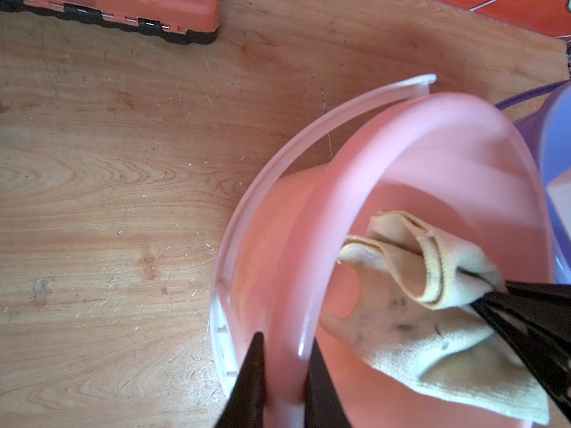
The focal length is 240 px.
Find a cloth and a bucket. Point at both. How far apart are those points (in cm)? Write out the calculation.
Cloth: at (434, 356), depth: about 15.0 cm
Bucket: at (305, 210), depth: about 7.5 cm
Gap across the image: about 12.2 cm
Depth gap = 15.0 - 7.5 = 7.5 cm
Straight-line distance = sqrt(gap across the image^2 + depth gap^2) = sqrt(12.2^2 + 7.5^2) = 14.3 cm
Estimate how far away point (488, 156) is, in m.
0.142
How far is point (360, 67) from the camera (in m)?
0.373
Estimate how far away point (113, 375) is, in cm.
25.6
